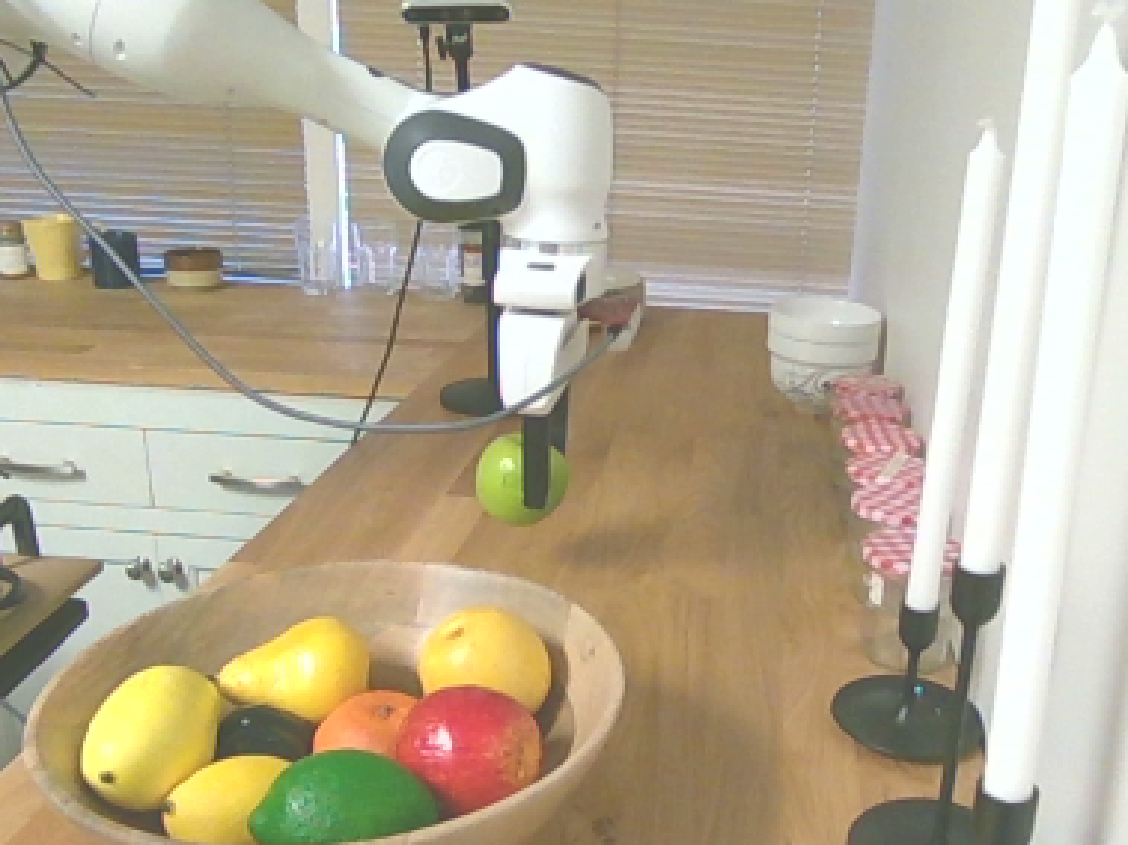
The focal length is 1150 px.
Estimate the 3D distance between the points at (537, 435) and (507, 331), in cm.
10.7
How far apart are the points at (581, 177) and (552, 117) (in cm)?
4.9
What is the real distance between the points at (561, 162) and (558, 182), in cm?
1.6
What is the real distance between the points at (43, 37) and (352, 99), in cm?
22.6
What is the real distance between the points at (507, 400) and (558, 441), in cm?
14.9
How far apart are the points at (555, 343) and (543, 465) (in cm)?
12.9
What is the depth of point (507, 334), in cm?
87.1
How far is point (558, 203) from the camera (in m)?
0.891
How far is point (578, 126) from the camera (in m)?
0.875
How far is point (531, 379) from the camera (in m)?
0.875
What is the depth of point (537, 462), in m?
0.956
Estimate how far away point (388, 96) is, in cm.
96.4
